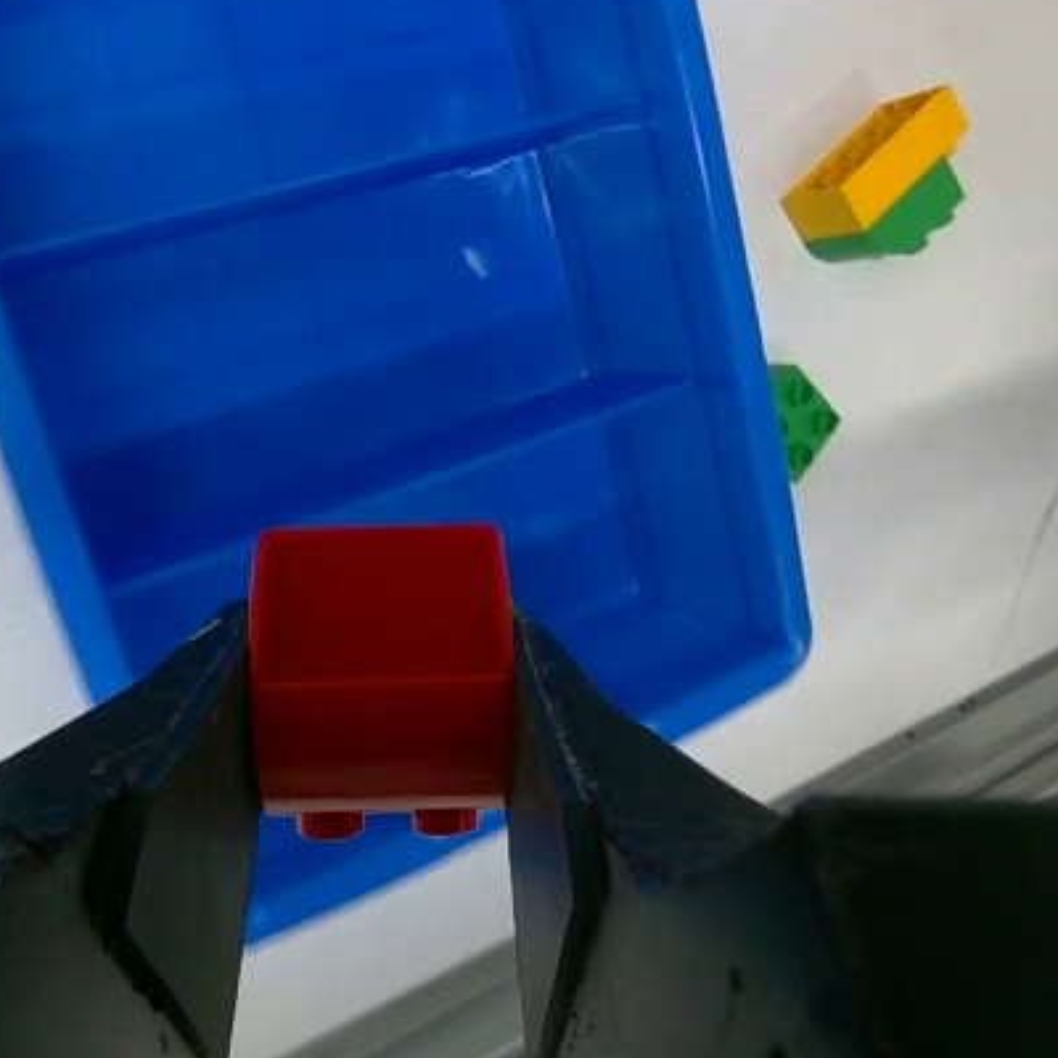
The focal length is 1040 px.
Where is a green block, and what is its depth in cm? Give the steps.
Pixel: (900, 234)
Edge pixels: (840, 260), (960, 187)
Apparent size = sqrt((960 - 840)^2 + (260 - 187)^2) = 140 px
Real size ≈ 4.9 cm
Depth = focal length * real size / apparent size = 1040 * 4.9 / 140 = 36.4 cm
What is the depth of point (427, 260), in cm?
33.1
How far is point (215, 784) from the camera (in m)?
0.11
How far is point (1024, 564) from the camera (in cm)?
46.5
